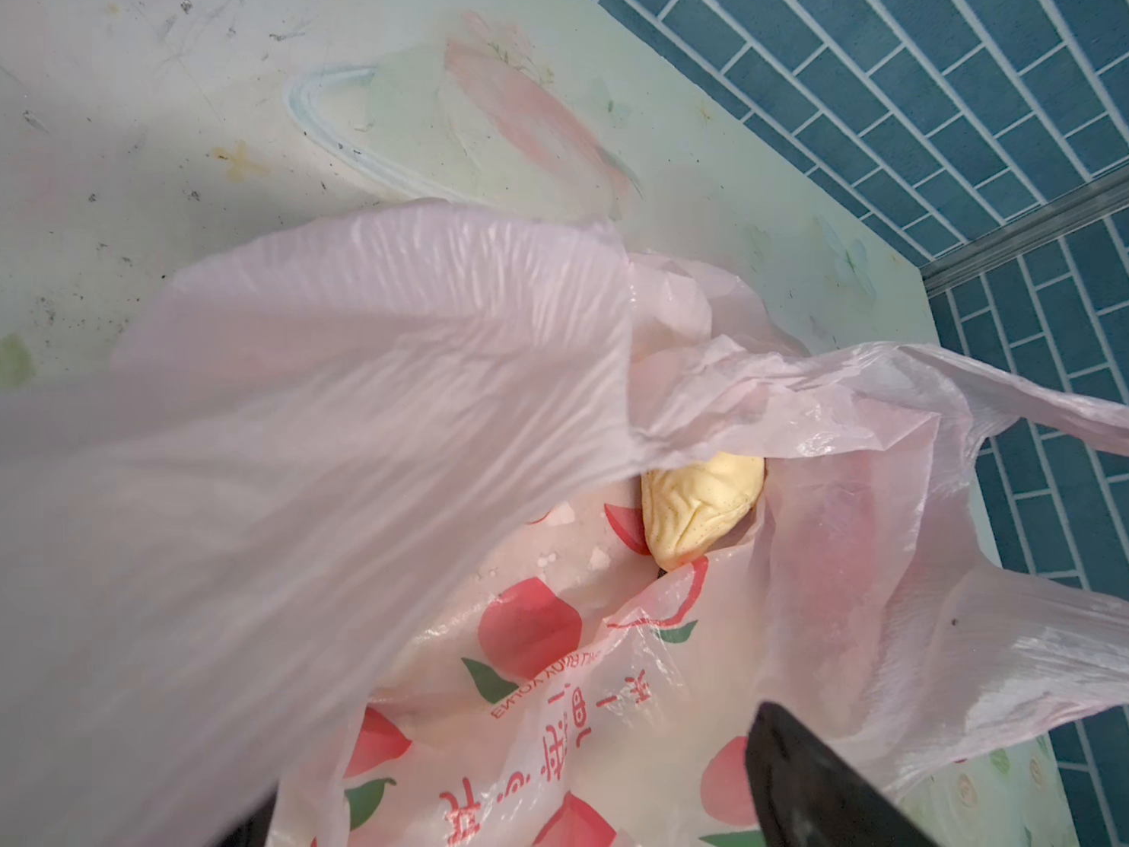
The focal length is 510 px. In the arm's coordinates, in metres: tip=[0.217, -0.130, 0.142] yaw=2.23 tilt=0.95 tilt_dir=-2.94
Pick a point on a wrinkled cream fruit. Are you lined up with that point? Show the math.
Wrinkled cream fruit: pixel (700, 507)
Where the gripper would land, going straight down: (321, 680)
Offset right in the image ≈ 0.150 m
Offset up in the image ≈ 0.067 m
Image right, in the arm's axes = (cos(yaw), sin(yaw)) = (cos(2.23), sin(2.23)) = (-0.612, 0.790)
Image up, in the arm's axes = (-sin(yaw), cos(yaw)) = (-0.790, -0.612)
Move = offset right × image right + offset up × image up = 0.150 × (-0.612, 0.790) + 0.067 × (-0.790, -0.612) = (-0.145, 0.077) m
Goal = tip + move = (0.217, -0.130) + (-0.145, 0.077) = (0.072, -0.053) m
Distance to move = √((-0.145)² + 0.077²) = 0.164 m
Lined up (within 0.02 m)? 0.164 ≥ 0.02, so no
